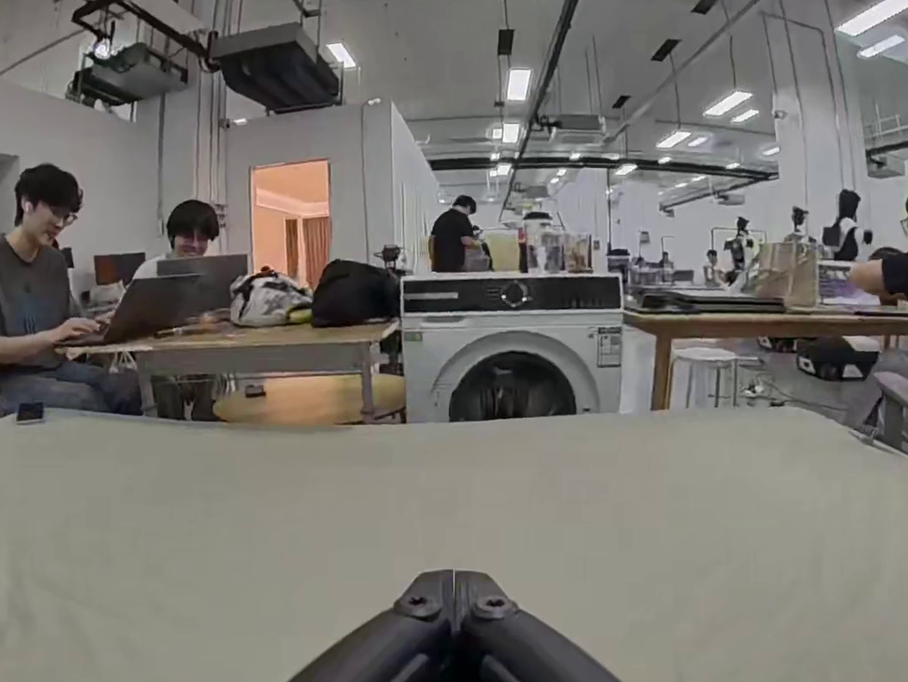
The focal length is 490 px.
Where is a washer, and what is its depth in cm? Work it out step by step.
Location: (489, 345)
Edges: (403, 348), (621, 341)
Apparent size = sqrt((621 - 403)^2 + (348 - 341)^2) = 218 px
Actual size: about 57.6 cm
Depth = focal length * actual size / apparent size = 490 * 57.6 / 218 = 129.5 cm
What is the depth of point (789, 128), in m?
4.90
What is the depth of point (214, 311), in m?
1.42
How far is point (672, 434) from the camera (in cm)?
84.5
